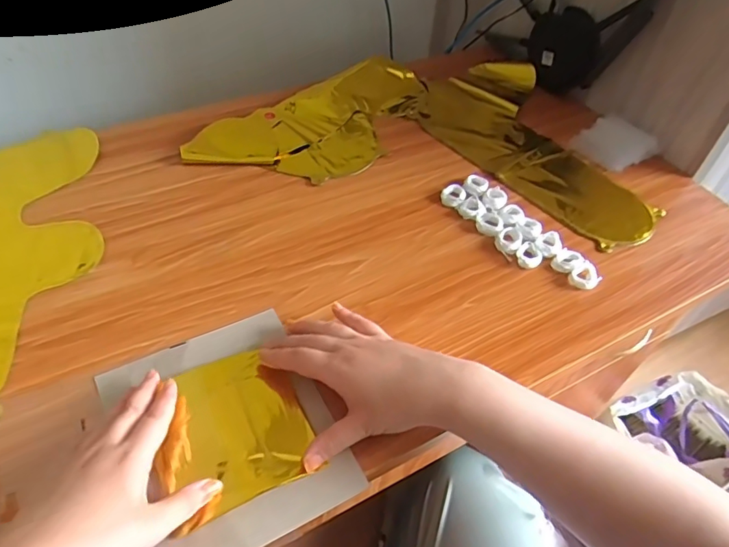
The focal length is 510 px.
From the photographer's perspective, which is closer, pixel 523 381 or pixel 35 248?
pixel 523 381

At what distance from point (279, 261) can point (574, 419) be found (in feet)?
1.030

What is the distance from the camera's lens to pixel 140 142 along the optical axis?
0.653 meters

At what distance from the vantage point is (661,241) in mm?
594

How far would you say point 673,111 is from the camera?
0.671 m

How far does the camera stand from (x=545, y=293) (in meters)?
0.525

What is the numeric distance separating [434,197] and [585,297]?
0.205 meters

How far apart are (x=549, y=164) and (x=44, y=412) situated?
62.2cm

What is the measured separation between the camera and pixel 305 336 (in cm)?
44.2

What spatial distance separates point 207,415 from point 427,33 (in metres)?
0.905

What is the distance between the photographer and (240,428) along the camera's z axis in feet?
1.350

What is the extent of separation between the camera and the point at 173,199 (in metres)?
0.586

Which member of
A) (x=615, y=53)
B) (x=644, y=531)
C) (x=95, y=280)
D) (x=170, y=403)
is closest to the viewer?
(x=644, y=531)

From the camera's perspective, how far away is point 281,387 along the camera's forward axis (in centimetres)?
44.2

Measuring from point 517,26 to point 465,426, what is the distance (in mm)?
690

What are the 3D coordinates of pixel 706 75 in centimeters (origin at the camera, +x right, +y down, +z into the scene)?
(41.2, -23.8, 61.6)

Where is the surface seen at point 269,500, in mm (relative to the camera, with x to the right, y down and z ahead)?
(-70, 169, 380)

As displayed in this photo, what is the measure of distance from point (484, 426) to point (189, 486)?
21.5 centimetres

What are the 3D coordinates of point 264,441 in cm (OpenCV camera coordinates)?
(-8.0, 13.3, 40.6)

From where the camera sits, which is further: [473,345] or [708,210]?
[708,210]

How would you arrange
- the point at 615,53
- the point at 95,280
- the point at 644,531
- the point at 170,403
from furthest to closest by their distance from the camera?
the point at 615,53, the point at 95,280, the point at 170,403, the point at 644,531

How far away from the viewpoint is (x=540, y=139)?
0.712 m

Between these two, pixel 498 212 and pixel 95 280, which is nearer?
pixel 95 280
